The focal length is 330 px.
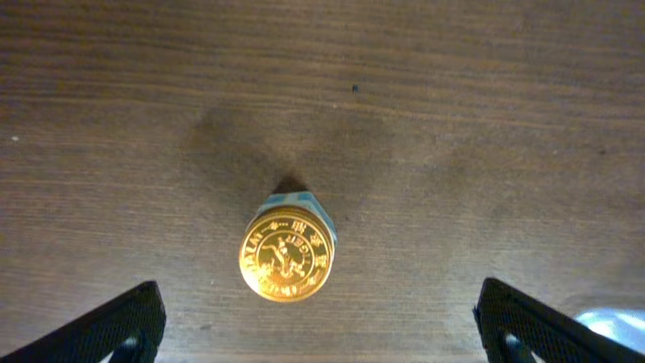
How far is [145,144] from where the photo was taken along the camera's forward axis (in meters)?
0.18

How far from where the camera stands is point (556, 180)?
186 mm

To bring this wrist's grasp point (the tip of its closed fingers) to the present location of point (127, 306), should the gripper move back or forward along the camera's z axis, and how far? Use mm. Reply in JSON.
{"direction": "back", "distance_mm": 17}

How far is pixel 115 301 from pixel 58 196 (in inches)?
5.75

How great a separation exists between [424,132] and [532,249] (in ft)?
0.31

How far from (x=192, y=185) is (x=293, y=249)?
3.24 inches

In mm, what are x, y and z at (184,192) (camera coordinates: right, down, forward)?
(-78, 5, 184)

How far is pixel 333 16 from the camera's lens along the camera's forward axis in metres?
0.17

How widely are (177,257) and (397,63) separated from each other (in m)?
0.17

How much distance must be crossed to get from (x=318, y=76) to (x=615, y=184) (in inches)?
7.11

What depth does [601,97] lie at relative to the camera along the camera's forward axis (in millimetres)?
180

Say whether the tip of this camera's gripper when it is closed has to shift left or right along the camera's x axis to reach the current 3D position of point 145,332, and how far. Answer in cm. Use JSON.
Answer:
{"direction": "left", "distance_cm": 4.6}

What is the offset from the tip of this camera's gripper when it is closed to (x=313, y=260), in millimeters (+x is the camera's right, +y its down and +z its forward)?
(-3, -1, 41)

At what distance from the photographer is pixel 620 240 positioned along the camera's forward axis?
0.19 meters

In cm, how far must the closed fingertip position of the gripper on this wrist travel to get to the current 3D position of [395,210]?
10.2

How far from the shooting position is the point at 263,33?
0.571ft

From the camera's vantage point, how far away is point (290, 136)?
18.1 cm

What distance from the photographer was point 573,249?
191mm

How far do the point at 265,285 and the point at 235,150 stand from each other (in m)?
0.08

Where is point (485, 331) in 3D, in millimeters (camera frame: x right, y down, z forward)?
(46, 42, 92)

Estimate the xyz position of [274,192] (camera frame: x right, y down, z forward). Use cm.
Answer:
(-2.8, 0.5, 18.5)

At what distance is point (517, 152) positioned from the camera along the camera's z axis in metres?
0.18
